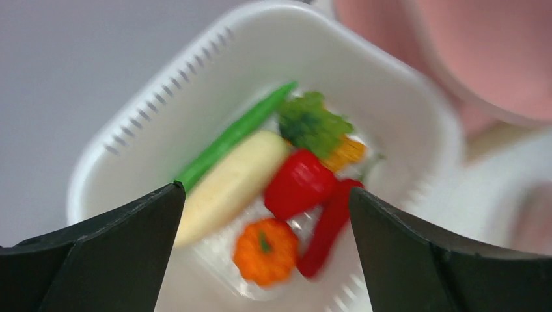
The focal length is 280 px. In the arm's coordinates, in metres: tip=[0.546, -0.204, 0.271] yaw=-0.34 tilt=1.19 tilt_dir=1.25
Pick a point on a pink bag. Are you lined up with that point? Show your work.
Pink bag: pixel (476, 42)
Going straight down, the gripper lands at: (278, 223)
Gap right in the picture ≈ 0.167 m
Gap up in the picture ≈ 0.133 m
Picture right, in the arm's axes = (cos(yaw), sin(yaw)) = (cos(-0.34), sin(-0.34)) = (0.943, -0.333)
Picture up, in the arm's axes = (-sin(yaw), cos(yaw)) = (0.333, 0.943)
Move = gap right × picture right + gap up × picture up = 0.167 × (0.943, -0.333) + 0.133 × (0.333, 0.943) = (0.202, 0.070) m
Goal = tip + move = (0.546, -0.204) + (0.202, 0.070) = (0.748, -0.134) m
Length of the move = √(0.202² + 0.070²) = 0.214 m
Lined up (within 0.02 m)? 0.214 ≥ 0.02, so no
